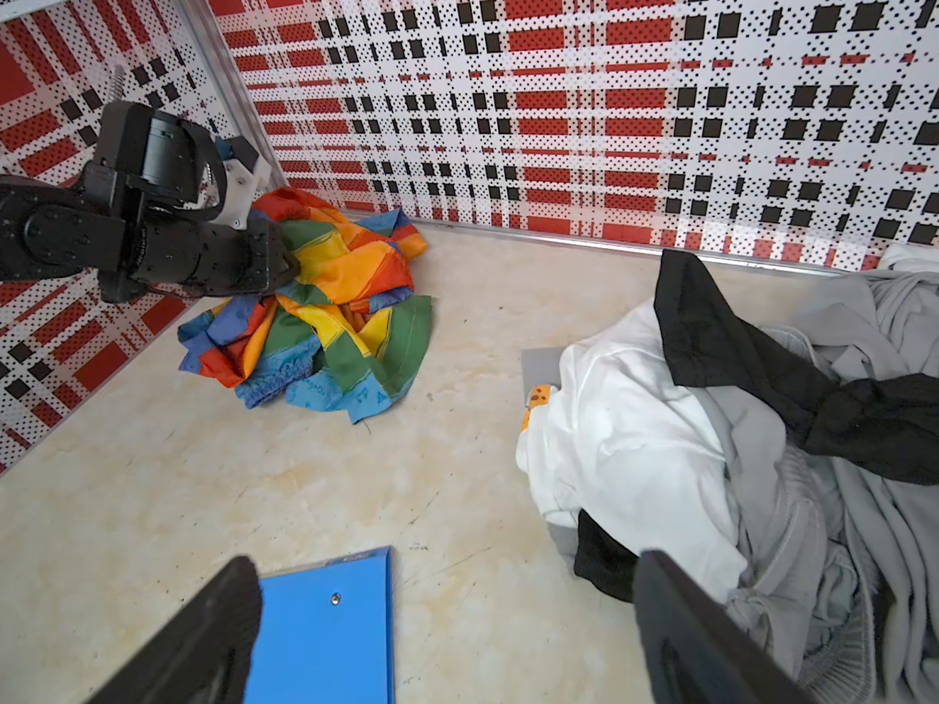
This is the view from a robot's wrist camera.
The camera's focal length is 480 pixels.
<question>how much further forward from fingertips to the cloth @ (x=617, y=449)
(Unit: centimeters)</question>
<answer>Something like 21.5 cm.</answer>
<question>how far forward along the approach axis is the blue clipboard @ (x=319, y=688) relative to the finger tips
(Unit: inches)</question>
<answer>About 5.2 in.</answer>
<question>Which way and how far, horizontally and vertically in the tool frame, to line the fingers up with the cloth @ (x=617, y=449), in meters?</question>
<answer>You'd move 0.126 m to the right and 0.159 m down.</answer>
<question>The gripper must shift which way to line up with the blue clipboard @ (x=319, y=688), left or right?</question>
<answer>The answer is left.</answer>
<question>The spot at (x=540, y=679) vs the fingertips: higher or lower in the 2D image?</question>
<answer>The spot at (x=540, y=679) is lower in the 2D image.</answer>
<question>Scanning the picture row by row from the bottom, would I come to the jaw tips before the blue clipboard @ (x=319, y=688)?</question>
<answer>No.</answer>
